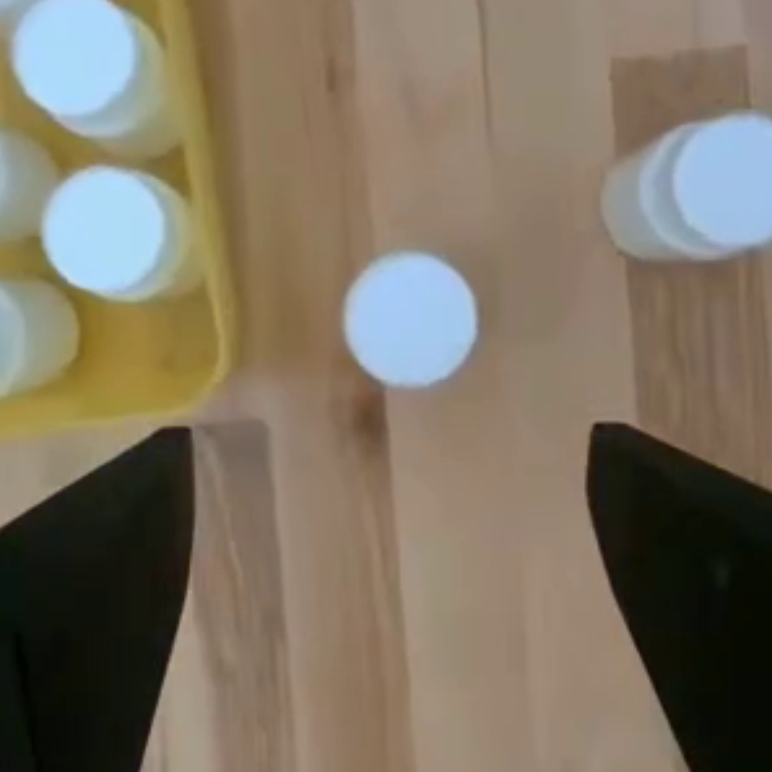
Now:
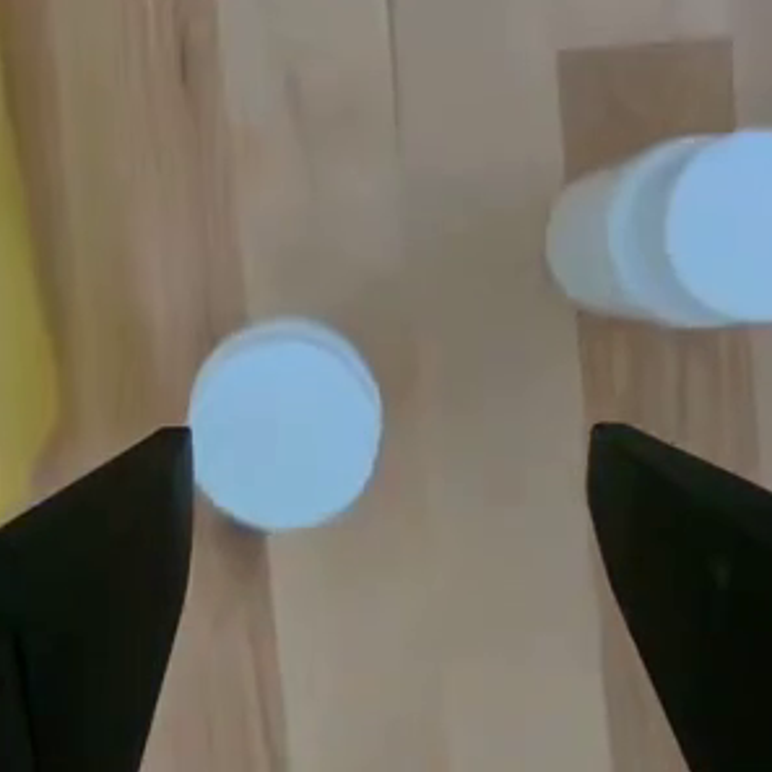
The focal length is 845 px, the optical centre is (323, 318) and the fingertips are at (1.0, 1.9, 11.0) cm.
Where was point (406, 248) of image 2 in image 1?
[496, 207]
